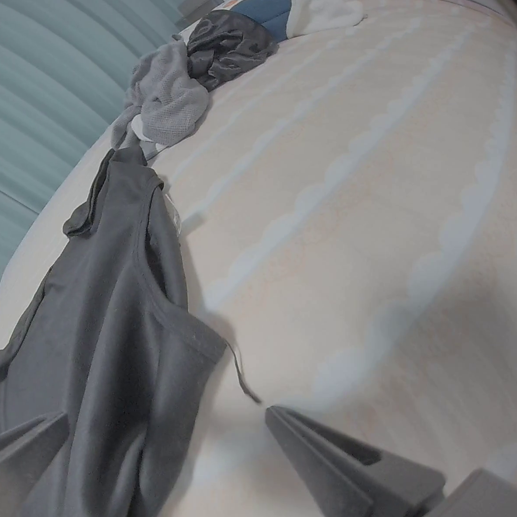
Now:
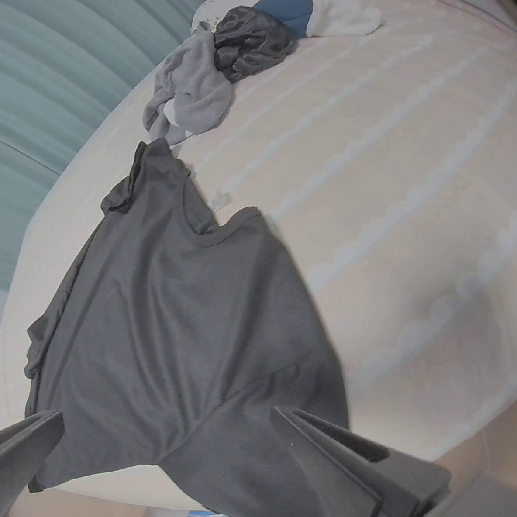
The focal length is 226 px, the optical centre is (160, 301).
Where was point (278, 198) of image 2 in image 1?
[289, 196]
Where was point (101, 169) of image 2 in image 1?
[70, 202]
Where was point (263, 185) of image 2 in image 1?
[262, 184]
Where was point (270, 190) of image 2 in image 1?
[274, 188]
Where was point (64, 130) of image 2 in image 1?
[44, 169]
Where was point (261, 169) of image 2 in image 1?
[255, 165]
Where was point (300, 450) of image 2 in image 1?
on the gripper
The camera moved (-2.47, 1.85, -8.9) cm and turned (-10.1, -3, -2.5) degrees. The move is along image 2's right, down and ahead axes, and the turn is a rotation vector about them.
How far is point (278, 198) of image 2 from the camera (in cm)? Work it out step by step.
In image 1: (289, 196)
Lens distortion: too large to triangulate
Estimated depth ≈ 19.5 cm
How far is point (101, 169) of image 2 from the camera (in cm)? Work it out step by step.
In image 1: (70, 202)
Lens distortion: too large to triangulate
Estimated depth ≈ 61.0 cm
